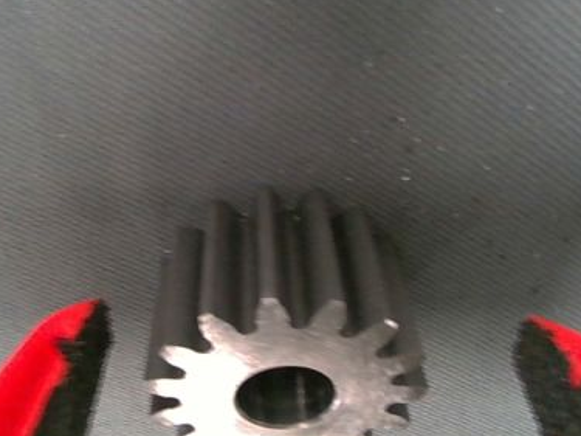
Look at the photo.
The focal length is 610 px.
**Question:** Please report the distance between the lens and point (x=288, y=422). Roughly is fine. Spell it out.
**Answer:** nine centimetres

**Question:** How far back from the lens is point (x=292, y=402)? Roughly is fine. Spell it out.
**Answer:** nine centimetres

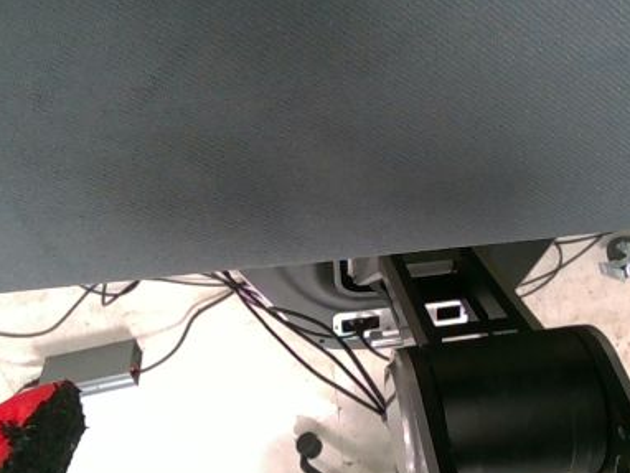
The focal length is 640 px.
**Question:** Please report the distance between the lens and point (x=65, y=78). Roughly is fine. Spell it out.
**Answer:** fifteen centimetres

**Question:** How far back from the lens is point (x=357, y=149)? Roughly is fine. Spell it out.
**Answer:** sixteen centimetres

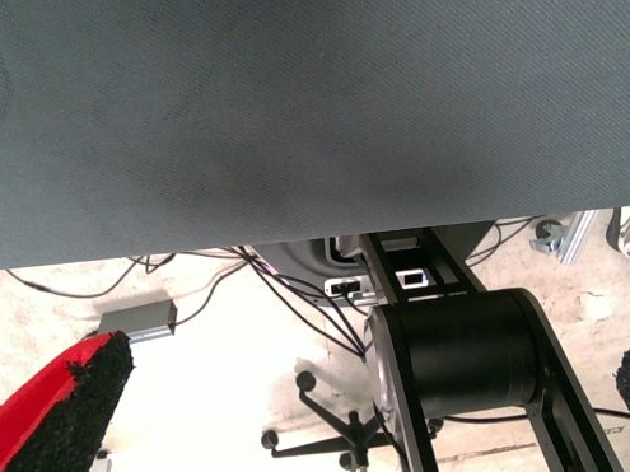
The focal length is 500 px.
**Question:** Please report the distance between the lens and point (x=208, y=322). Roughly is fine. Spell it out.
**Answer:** one hundred forty-four centimetres

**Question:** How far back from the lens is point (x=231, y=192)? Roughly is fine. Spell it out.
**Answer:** seventeen centimetres

